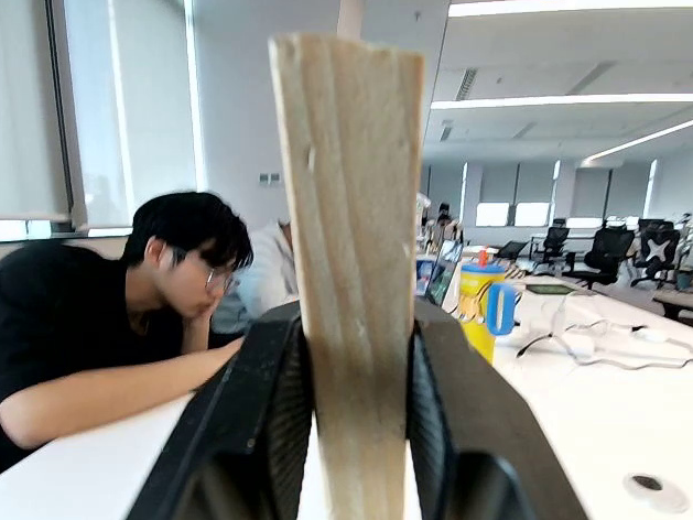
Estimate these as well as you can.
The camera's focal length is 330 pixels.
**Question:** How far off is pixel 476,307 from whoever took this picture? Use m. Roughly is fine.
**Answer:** 0.64 m

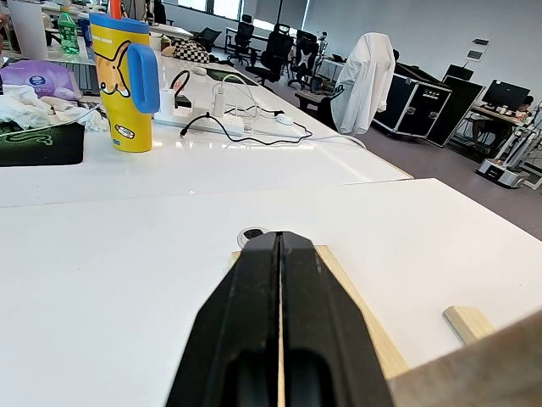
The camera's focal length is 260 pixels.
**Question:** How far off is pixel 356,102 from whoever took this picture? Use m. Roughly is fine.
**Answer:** 1.80 m

